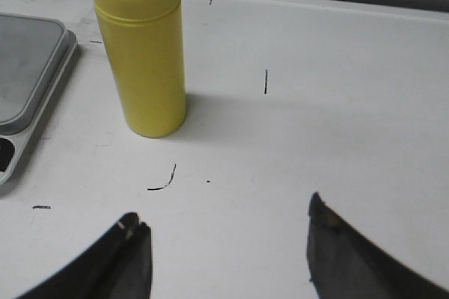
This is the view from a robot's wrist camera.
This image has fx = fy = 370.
**Question:** Please indicate whether the silver digital scale near <28, 51> is to the right or left of the gripper jaws in the image.
**Answer:** Left

**Question:** After the gripper moves 10 centimetres in its pointing direction, are the fingertips beyond the point level with the silver digital scale near <28, 51>? (yes/no)
**Answer:** No

